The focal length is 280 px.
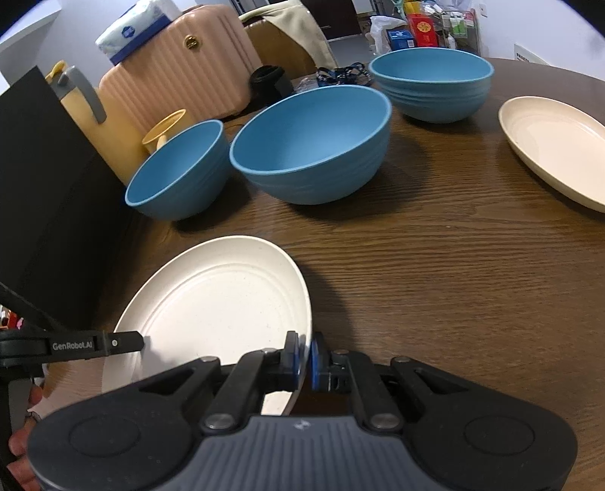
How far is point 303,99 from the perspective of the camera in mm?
260

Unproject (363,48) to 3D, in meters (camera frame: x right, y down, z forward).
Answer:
(0.716, -2.701, 2.573)

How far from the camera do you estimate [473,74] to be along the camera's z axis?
227 millimetres

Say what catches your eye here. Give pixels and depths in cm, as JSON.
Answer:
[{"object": "pink ribbed suitcase", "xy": [182, 64], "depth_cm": 34.9}]

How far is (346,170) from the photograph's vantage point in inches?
7.56

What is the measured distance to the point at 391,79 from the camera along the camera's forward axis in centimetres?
21.8

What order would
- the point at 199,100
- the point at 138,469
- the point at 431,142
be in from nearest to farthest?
1. the point at 138,469
2. the point at 431,142
3. the point at 199,100

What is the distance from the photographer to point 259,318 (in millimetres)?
173

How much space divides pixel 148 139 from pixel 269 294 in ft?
1.342

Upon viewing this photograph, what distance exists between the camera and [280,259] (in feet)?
0.557

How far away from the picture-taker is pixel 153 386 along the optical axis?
0.066 metres

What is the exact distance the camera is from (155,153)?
0.324 meters

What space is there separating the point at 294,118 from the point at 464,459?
0.310 meters

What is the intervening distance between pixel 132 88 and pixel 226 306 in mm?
499

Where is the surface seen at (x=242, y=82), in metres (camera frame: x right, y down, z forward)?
(-0.107, -0.324, 0.396)

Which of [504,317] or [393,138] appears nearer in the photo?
[504,317]

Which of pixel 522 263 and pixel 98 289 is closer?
pixel 522 263

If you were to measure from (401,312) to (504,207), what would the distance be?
132 mm
